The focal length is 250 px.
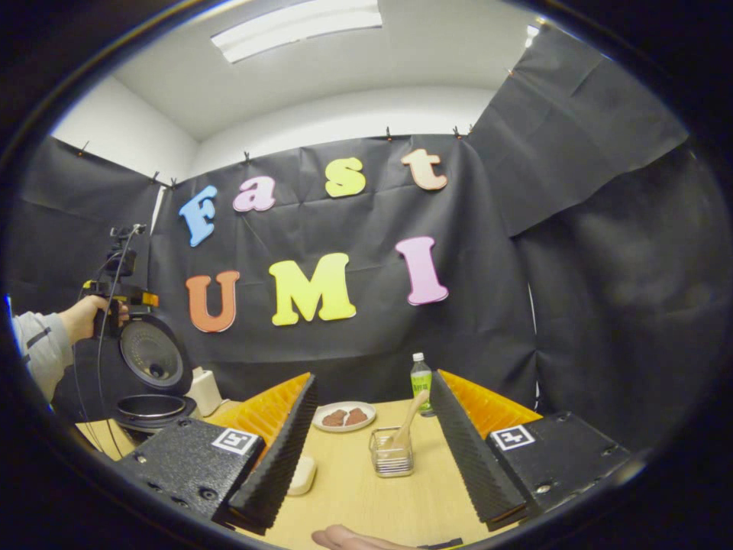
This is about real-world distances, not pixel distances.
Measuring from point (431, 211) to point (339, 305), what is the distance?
24.56 inches

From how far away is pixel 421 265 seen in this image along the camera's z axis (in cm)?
98.6

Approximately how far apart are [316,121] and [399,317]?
1.86 metres

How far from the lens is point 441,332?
927 millimetres

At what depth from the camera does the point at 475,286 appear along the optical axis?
3.126 feet

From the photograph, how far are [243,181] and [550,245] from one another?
5.003ft

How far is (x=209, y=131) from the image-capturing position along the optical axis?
5.625 feet

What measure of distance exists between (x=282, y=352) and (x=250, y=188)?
3.176 feet

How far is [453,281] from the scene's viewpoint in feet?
3.18

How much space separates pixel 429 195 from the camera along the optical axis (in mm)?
1081

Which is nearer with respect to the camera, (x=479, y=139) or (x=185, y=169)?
(x=479, y=139)

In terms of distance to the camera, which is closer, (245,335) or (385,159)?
(245,335)

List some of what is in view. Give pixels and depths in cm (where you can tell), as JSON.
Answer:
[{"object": "small cream block", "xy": [301, 476]}, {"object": "green-labelled bottle", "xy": [421, 375], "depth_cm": 63.5}, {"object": "white plate", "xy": [343, 417], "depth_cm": 64.3}]

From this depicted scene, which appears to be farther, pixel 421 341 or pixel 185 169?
pixel 185 169

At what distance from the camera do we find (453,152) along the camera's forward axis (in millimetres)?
1092

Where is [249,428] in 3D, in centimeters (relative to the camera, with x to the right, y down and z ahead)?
(-5.4, 7.9, 8.1)

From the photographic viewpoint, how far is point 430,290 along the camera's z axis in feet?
3.12

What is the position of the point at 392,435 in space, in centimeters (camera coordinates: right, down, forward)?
(5.0, 34.5, 36.9)
